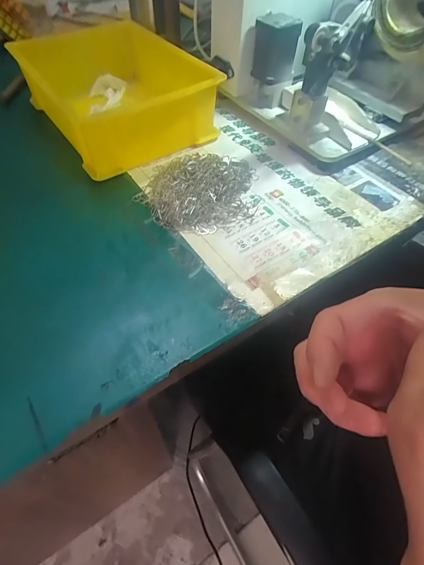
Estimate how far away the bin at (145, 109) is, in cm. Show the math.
Opposite edges: (61, 132), (223, 73)
Real span: about 21.3 cm
Apparent span = sqrt((223 - 61)^2 + (132 - 73)^2) = 172 px
Focal length: about 340 px
Depth = focal length * real span / apparent span = 340 * 21.3 / 172 = 42.1 cm
